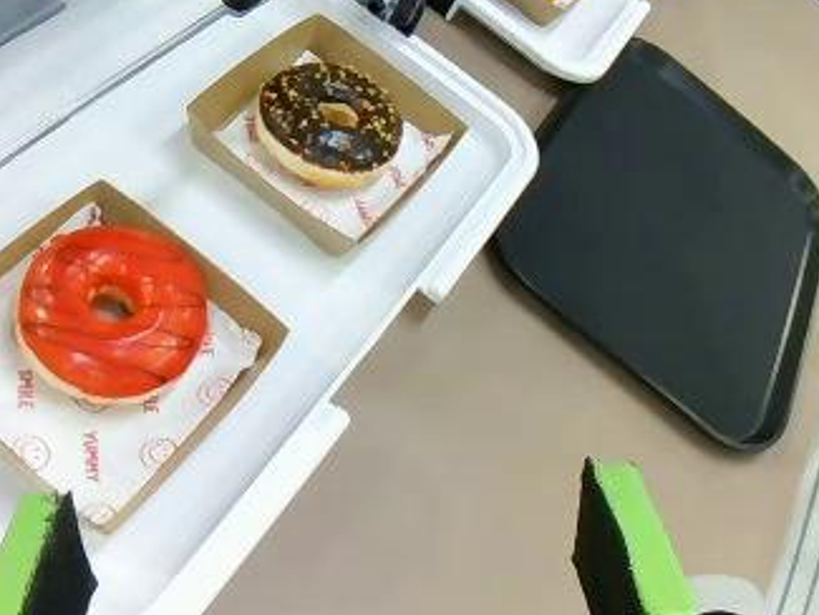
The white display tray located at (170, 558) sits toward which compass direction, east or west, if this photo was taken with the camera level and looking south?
east
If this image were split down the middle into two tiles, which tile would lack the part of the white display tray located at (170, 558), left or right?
right
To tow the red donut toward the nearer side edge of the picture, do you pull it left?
yes
